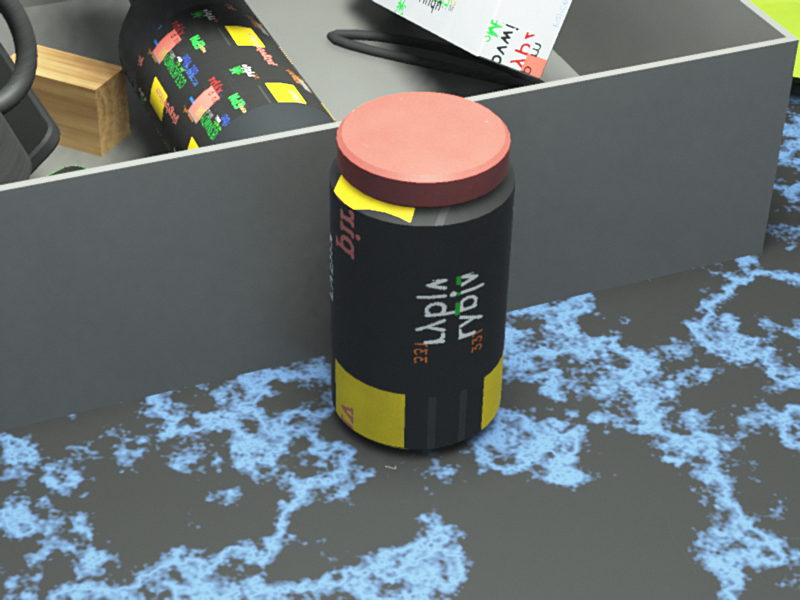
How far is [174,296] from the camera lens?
2.379ft

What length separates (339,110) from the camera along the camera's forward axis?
3.132ft

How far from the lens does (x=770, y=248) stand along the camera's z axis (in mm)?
854

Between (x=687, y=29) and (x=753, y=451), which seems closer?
(x=753, y=451)

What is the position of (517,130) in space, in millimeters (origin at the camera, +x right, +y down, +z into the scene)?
(52, -75, 746)

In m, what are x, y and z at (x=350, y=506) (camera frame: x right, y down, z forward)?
(-0.020, 0.085, 0.695)

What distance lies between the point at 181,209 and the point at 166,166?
23 millimetres

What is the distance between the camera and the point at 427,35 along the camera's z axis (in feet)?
3.384

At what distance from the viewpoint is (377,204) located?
0.654m

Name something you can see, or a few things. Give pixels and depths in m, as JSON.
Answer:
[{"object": "block", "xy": [83, 99], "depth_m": 0.892}]

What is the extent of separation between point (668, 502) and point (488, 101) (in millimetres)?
189

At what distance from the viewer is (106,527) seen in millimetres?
682

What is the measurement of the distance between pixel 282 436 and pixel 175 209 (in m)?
0.110

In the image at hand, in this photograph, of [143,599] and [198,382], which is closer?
[143,599]

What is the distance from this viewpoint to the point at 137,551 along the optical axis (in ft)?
2.203

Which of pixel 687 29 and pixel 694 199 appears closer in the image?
pixel 694 199

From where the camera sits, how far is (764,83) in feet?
2.583

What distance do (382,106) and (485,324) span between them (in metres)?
0.099
